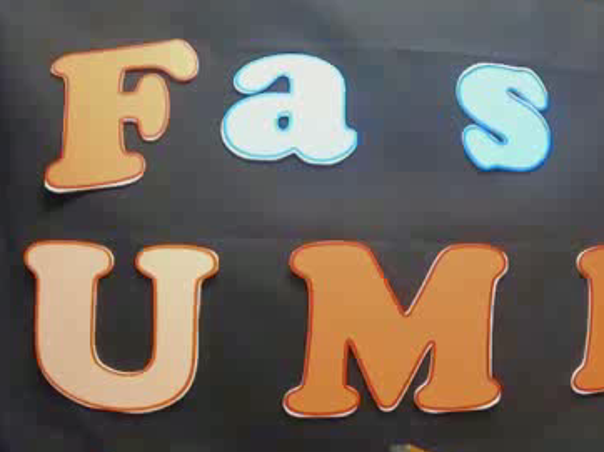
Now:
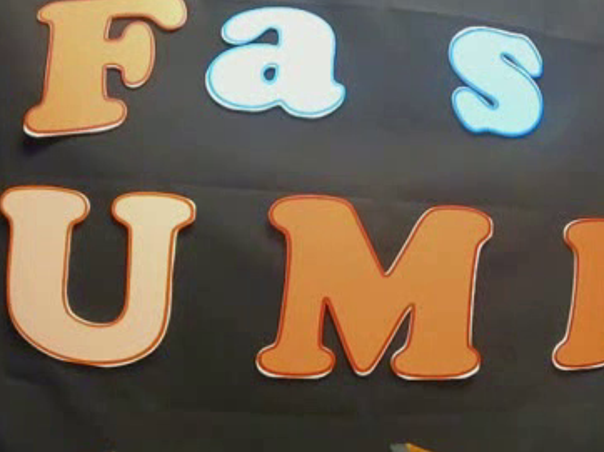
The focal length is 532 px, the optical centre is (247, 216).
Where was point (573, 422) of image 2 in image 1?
[593, 444]
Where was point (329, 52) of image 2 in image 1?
[340, 97]
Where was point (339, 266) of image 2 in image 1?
[360, 308]
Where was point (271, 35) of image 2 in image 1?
[282, 83]
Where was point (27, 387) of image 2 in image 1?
[60, 435]
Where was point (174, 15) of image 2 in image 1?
[186, 66]
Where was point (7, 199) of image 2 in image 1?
[32, 254]
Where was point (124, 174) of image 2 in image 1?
[146, 227]
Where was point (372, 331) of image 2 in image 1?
[395, 368]
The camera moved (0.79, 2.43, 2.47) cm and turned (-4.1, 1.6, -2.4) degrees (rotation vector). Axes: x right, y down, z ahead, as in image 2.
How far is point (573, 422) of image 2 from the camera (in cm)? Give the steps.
In image 1: (593, 444)
Lens distortion: too large to triangulate
Estimated depth ≈ 75.4 cm
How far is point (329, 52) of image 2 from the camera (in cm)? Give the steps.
In image 1: (340, 97)
Lens distortion: too large to triangulate
Estimated depth ≈ 88.9 cm
